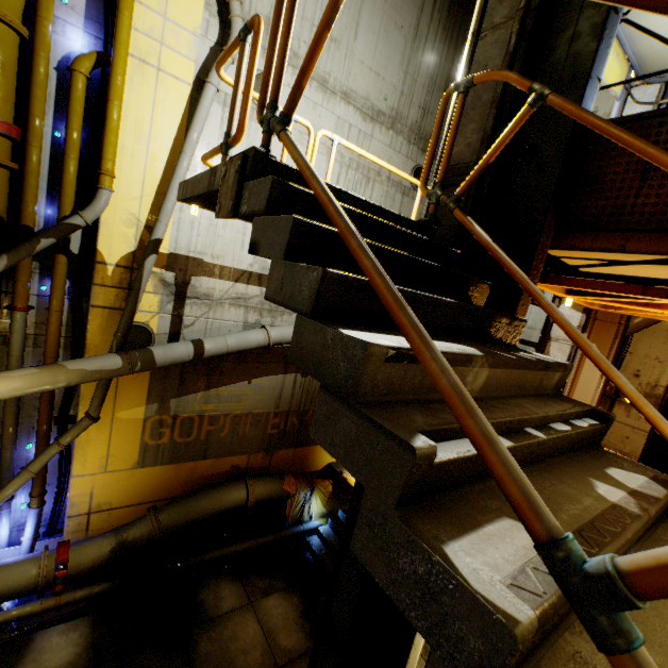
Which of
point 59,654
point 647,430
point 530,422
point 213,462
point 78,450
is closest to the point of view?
point 530,422

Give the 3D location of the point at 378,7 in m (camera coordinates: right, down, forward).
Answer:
(1.19, -8.76, 9.20)

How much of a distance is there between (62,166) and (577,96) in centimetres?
821

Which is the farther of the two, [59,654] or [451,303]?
[59,654]

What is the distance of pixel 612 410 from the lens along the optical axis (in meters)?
7.71

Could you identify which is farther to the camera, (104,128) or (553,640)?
(104,128)

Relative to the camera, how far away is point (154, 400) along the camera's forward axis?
27.7 ft

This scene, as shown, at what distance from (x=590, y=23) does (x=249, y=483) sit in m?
10.4

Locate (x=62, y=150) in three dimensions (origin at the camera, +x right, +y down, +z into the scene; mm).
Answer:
(-5353, -3606, 6701)

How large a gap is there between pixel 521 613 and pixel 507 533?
0.32 meters

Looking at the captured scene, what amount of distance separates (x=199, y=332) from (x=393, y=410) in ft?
26.9

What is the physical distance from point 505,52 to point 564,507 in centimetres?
402

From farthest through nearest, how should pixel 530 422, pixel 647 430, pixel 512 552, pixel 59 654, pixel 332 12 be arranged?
pixel 647 430 → pixel 59 654 → pixel 332 12 → pixel 530 422 → pixel 512 552

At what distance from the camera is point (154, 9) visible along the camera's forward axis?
261 inches

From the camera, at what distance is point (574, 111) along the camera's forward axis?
2440 millimetres

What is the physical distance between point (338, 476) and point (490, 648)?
11810mm

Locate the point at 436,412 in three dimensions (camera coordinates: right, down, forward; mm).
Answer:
(428, 327, 1419)

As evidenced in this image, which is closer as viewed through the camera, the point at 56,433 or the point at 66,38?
the point at 66,38

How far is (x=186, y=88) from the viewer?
7230 millimetres

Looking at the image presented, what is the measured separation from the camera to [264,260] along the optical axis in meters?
9.15

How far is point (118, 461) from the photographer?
8.31 m

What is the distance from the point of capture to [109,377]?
671cm

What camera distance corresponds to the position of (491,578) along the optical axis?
2.98ft
